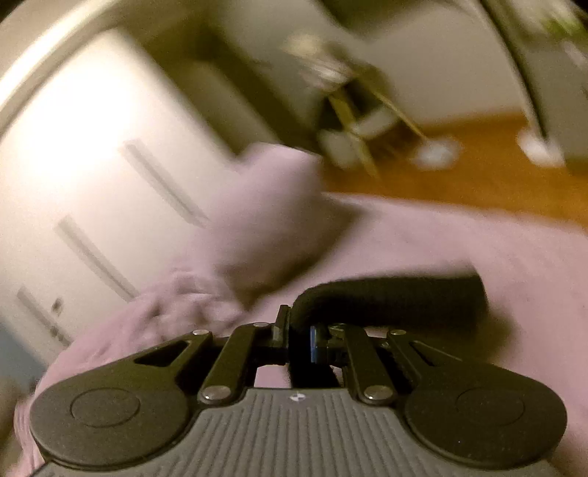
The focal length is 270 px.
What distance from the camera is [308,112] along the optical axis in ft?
8.629

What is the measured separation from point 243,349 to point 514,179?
1.549 meters

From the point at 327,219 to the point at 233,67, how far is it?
3.220 meters

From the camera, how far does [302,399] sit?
0.055 m

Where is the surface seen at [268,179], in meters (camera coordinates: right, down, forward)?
(-0.050, -0.114, 0.441)

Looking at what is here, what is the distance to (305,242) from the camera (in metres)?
0.449

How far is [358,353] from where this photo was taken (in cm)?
7.5

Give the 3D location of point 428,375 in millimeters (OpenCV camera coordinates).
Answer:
(34, 33, 60)

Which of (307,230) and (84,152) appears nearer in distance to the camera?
(307,230)

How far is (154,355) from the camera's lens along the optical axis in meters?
0.070

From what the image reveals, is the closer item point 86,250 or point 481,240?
point 481,240

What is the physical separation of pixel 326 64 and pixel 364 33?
38.3 centimetres

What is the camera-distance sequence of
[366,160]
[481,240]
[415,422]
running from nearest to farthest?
[415,422], [481,240], [366,160]

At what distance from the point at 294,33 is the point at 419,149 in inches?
57.53

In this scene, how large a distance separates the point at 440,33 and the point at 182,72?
2697 mm

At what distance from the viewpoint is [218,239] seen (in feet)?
1.487

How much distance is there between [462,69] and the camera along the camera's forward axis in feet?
3.963

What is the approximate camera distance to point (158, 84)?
1.650 metres

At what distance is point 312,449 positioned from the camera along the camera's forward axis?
0.133 feet

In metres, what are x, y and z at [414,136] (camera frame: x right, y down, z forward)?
(0.988, -0.960, 2.058)

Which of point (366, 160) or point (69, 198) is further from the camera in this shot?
point (366, 160)

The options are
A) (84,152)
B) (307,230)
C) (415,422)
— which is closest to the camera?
(415,422)

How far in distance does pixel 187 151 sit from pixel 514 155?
2197mm
